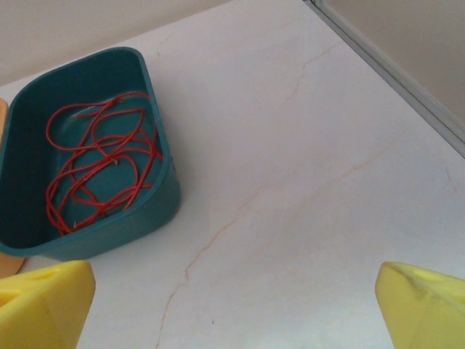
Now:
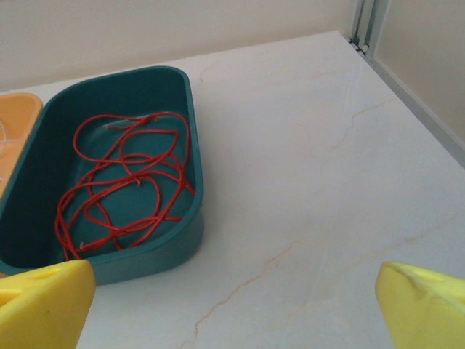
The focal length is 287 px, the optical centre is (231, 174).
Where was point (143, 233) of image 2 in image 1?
[128, 205]
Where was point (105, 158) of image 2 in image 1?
[80, 145]
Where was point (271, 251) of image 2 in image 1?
[241, 199]
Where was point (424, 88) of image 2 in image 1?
[369, 27]
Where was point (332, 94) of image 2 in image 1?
[283, 47]
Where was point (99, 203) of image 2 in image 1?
[83, 186]
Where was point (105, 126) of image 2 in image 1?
[74, 115]
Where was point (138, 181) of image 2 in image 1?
[115, 160]
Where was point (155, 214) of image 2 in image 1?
[134, 185]
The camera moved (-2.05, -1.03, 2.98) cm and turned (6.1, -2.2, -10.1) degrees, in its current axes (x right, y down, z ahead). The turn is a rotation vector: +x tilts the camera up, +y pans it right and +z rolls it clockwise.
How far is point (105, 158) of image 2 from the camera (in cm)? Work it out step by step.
In image 1: (80, 145)
Lens distortion: small
With the camera's turn undone = (80, 145) rotated by (-6.1, 2.2, 10.1) degrees = (100, 151)
Parallax in y = 151 - 158 = -7 px, too small to triangulate
Depth by eye ~ 33.4 cm
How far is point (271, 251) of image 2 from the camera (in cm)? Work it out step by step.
In image 1: (241, 199)
Lens distortion: small
With the camera's turn undone = (241, 199) rotated by (-6.1, 2.2, 10.1) degrees = (245, 232)
Parallax in x = 245 - 271 = -26 px
Pixels from centre = 245 - 231 = 14 px
Depth = (focal length * move right - pixels from centre * move ahead) / parallax = (287 * (-2.05) - 14 * 2.98) / (-26) = (-588.35 - 41.72) / (-26) = -630.07 / (-26) = 24.2 cm
